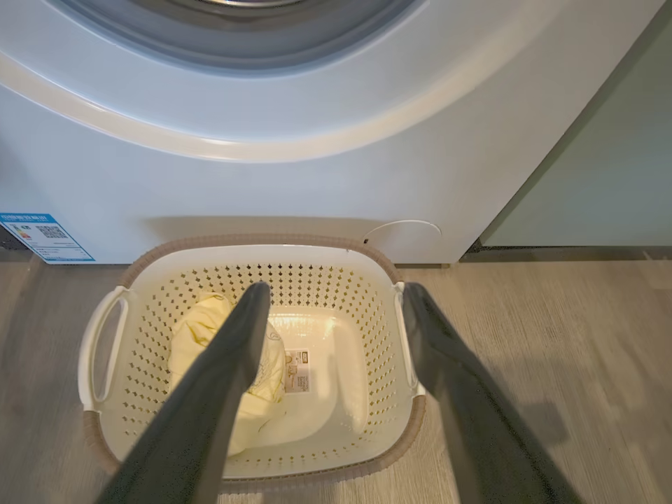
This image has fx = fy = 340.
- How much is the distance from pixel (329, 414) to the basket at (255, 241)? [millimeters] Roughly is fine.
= 231
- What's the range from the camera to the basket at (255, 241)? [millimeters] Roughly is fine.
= 381
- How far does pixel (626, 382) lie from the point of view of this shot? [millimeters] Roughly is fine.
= 495
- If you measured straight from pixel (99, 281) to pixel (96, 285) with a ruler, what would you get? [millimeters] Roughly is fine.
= 7
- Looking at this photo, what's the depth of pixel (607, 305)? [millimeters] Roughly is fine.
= 561
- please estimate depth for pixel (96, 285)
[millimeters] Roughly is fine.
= 492
